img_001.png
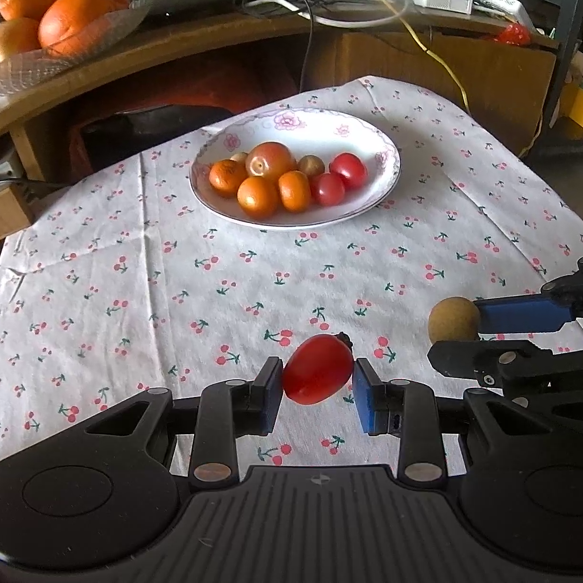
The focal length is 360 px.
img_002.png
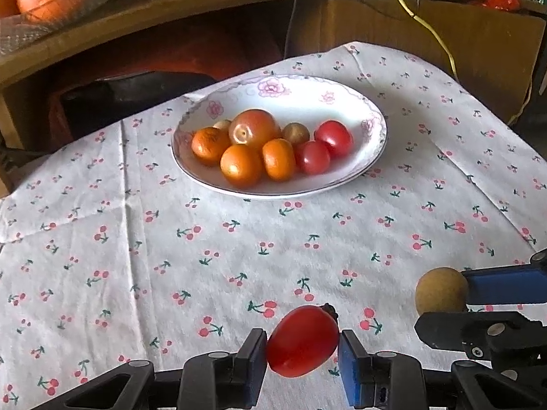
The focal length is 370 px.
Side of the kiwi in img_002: right.
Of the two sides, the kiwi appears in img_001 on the right.
